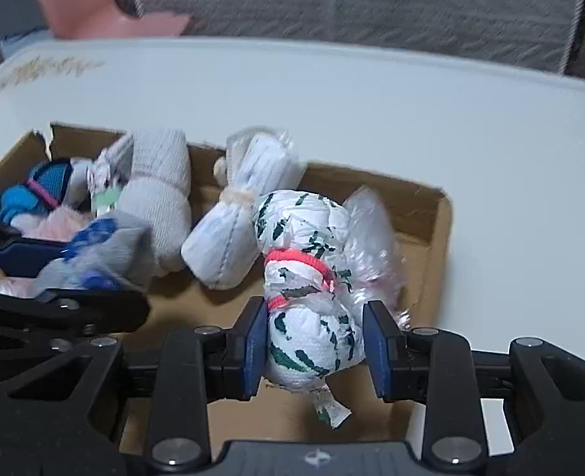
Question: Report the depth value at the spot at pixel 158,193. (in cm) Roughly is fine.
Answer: 26 centimeters.

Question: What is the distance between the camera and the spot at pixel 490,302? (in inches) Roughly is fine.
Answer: 10 inches.

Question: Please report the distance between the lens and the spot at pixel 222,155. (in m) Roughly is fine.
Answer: 0.29 meters.

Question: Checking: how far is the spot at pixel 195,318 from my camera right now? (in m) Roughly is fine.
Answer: 0.26 meters.

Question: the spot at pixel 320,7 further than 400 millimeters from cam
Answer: Yes.

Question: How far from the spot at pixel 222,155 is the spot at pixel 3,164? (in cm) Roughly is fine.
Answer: 18 centimeters.

